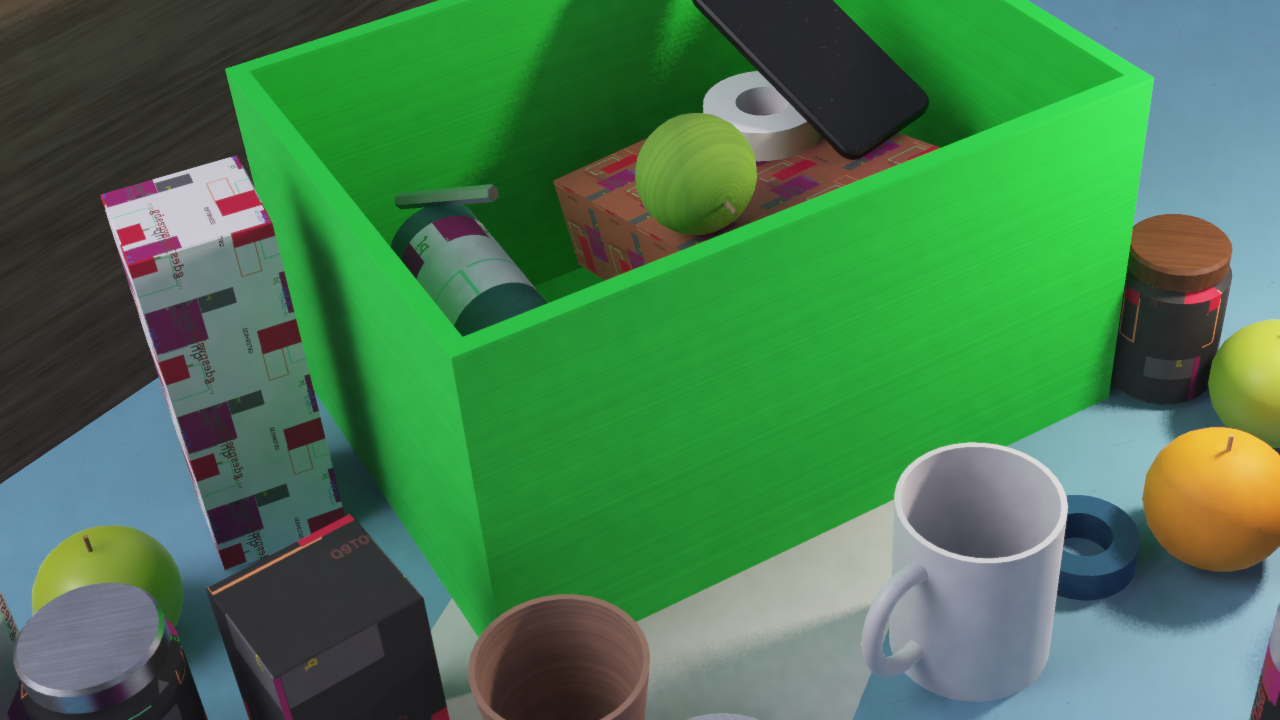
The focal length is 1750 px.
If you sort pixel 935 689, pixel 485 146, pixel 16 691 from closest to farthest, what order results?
pixel 16 691
pixel 935 689
pixel 485 146

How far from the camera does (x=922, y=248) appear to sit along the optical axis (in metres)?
0.881

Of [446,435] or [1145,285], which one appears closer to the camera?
[446,435]

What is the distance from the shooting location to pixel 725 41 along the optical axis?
112.4 cm

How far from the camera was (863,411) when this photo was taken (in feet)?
3.050

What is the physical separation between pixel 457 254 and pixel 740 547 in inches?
8.97

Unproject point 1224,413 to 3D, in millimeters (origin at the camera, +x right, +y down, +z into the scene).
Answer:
(329, 30, 984)

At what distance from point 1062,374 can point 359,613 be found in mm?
445

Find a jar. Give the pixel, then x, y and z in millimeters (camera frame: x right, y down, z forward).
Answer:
[104,659], at (-227, 127, 742)

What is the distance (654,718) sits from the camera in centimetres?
88.0

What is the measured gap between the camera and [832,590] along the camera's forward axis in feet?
3.078

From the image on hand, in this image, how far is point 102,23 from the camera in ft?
3.955

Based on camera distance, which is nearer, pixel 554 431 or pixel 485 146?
pixel 554 431

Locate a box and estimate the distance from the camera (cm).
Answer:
(228, 355), 89.5 cm

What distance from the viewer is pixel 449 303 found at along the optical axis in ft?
3.172

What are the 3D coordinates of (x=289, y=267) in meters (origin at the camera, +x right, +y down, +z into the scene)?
(-0.204, -0.054, 1.016)

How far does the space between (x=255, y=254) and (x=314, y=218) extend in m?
0.050

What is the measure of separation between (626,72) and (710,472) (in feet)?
1.040

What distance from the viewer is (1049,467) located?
3.279 ft
